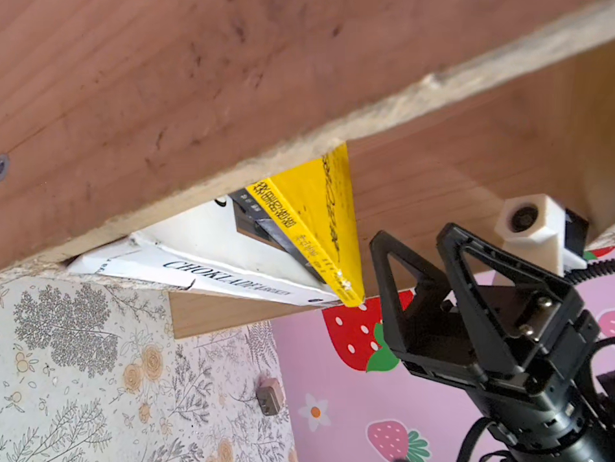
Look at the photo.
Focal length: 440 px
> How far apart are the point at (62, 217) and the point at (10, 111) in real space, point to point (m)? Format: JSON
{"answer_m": 0.055}
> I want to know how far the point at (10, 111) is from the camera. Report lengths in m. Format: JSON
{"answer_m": 0.143}
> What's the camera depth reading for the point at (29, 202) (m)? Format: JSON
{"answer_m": 0.132}
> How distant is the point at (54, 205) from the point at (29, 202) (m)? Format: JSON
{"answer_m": 0.014}
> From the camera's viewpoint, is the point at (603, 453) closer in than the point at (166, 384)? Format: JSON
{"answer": true}
